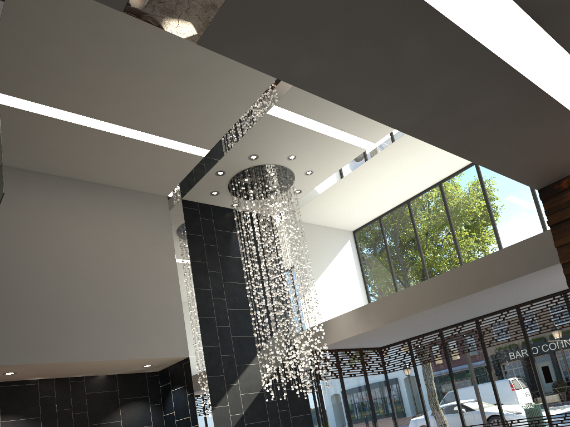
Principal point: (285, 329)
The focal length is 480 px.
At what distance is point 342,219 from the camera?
1166 cm

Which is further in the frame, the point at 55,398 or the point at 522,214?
the point at 522,214

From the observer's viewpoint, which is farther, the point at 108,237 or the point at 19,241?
the point at 108,237

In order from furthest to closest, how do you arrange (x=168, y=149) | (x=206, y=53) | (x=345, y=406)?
1. (x=345, y=406)
2. (x=168, y=149)
3. (x=206, y=53)

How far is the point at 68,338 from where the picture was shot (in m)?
7.29

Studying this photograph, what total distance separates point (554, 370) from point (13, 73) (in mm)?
9535

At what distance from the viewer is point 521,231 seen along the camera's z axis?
30.3ft

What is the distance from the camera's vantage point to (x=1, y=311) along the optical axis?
6.83m

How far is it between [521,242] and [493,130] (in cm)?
456

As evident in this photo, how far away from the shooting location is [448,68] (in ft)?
7.60

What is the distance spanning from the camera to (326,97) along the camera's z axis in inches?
93.0

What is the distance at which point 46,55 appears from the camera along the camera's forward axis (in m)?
5.59

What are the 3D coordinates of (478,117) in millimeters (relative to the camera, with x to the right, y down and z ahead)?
(1118, -1222, 2767)

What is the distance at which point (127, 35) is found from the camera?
552 cm

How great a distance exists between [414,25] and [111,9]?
178 inches

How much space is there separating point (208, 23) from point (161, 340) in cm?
682

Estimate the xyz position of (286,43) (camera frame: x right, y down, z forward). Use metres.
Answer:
(0.01, -1.18, 1.99)

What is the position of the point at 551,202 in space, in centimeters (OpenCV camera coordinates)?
(216, -102, 389)

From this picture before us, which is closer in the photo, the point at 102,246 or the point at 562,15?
the point at 562,15

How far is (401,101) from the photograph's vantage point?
8.21 ft

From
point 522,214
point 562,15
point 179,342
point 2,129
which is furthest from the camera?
point 522,214

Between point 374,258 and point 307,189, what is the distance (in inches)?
117

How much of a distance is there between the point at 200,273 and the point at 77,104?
11.6ft
